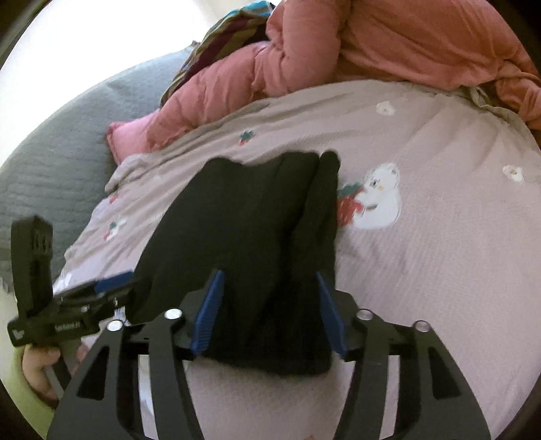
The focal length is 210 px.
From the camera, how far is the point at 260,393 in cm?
10.7

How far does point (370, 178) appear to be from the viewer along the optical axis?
0.695ft

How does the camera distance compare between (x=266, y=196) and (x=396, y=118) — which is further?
(x=396, y=118)

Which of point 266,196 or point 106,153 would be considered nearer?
point 266,196

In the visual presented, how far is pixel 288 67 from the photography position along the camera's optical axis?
0.362 metres

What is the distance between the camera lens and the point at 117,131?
724 millimetres

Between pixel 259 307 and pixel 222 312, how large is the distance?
0.086ft

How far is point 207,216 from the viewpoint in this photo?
193mm

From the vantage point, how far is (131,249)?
1.118 feet

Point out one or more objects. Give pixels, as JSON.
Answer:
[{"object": "grey cover", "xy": [57, 152]}]

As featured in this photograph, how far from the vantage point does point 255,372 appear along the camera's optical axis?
0.120 metres

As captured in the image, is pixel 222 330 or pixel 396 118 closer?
pixel 222 330

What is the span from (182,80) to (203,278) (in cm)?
68.8

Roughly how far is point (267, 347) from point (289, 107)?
453 mm

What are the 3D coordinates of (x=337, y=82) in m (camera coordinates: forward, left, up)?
(0.401, -0.168, 0.344)

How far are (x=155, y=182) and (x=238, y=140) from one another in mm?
281

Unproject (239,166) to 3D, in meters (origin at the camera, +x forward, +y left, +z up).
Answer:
(0.255, 0.037, 0.071)

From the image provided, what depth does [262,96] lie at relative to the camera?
460mm
